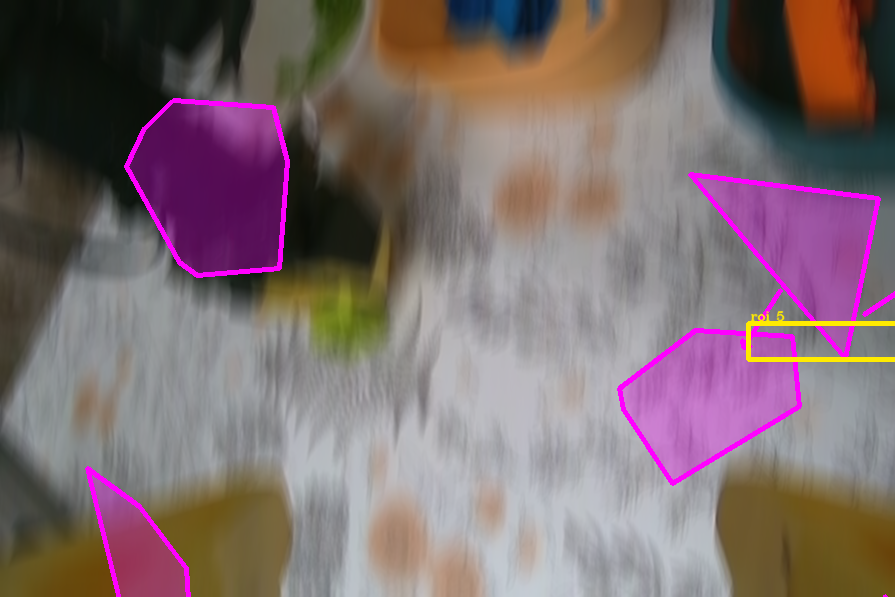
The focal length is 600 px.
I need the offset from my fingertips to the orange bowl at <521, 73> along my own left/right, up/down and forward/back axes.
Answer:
1.3 cm to the right; 3.6 cm up; 23.5 cm forward.
